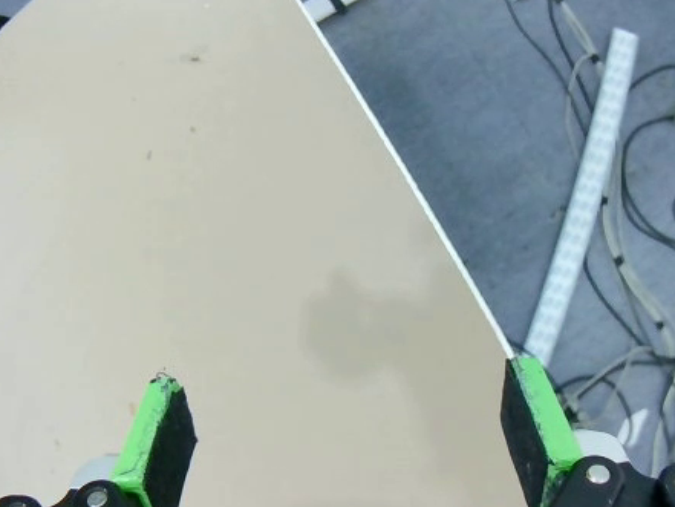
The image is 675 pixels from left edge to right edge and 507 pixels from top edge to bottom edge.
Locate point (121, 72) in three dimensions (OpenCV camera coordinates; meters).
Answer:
(-0.152, -0.126, 0.358)

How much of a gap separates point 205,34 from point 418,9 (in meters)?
0.812

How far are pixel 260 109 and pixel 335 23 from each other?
0.828 meters

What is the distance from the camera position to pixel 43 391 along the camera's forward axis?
1.151 ft

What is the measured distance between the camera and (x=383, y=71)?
41.06 inches

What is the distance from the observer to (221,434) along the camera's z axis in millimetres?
317

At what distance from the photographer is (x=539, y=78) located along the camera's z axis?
3.229 feet

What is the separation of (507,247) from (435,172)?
0.192 metres

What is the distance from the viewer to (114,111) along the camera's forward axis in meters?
0.356

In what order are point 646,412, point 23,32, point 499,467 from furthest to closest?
point 646,412
point 23,32
point 499,467

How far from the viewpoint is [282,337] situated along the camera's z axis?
31.9 cm

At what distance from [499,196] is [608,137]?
246mm

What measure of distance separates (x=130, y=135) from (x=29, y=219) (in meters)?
0.103

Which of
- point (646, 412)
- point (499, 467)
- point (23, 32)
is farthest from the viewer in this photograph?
point (646, 412)

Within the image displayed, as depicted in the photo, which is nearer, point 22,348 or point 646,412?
point 22,348

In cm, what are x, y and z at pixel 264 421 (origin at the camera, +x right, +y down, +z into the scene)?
(-4.4, 9.9, 31.5)

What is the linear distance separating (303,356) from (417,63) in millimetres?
852

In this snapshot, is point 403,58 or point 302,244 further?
point 403,58

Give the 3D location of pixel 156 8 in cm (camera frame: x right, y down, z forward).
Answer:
(-13.0, -17.4, 35.6)

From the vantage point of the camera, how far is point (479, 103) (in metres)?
1.004

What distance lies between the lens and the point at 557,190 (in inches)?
38.01

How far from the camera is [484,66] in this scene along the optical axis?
3.301 feet

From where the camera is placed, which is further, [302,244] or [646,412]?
[646,412]
